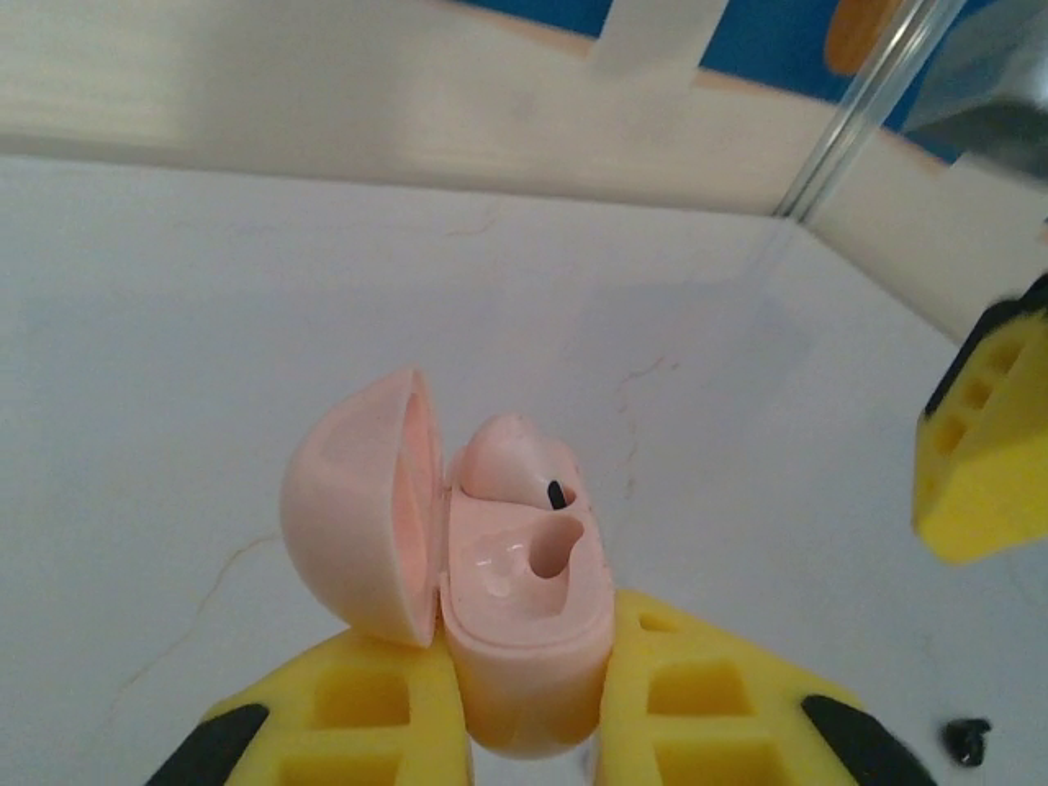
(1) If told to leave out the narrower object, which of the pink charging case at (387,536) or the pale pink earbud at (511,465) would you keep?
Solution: the pink charging case
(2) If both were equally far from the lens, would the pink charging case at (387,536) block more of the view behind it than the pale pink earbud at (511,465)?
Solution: yes
